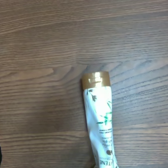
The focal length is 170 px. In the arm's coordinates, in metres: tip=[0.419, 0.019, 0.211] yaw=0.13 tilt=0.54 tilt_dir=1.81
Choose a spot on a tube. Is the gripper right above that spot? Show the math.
Tube: pixel (98, 127)
Where the gripper would land: (91, 122)
Offset right in the image: about 0.012 m
Offset up in the image: about -0.007 m
Image right, in the arm's axes = (cos(yaw), sin(yaw)) = (cos(0.13), sin(0.13)) = (0.992, 0.130)
Image up, in the arm's axes = (-sin(yaw), cos(yaw)) = (-0.130, 0.992)
Move = offset right * image right + offset up * image up = 0.012 * (0.992, 0.130) + (-0.007) * (-0.130, 0.992) = (0.013, -0.005) m
New position = tip + move = (0.419, 0.019) + (0.013, -0.005) = (0.432, 0.014) m
Distance to move = sqrt(0.013^2 + (-0.005)^2) = 0.014 m
Lined up (within 0.02 m)? 0.014 < 0.02, so yes
